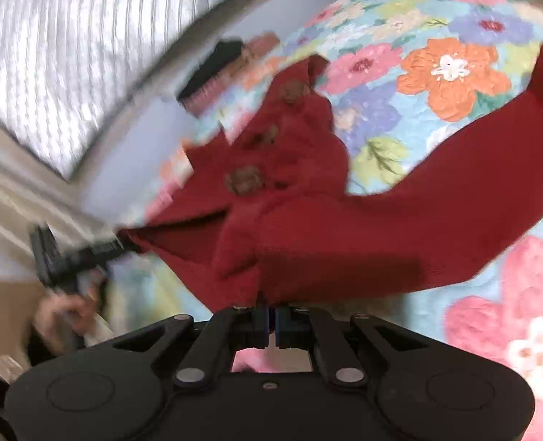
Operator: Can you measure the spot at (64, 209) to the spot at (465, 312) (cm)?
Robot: 132 centimeters.
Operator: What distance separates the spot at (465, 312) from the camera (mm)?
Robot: 126 millimeters.
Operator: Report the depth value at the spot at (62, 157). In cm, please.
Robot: 91 centimeters.
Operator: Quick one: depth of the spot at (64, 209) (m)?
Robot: 0.95 meters.
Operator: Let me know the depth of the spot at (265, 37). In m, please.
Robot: 0.84 meters.
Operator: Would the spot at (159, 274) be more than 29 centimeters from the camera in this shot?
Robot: Yes.
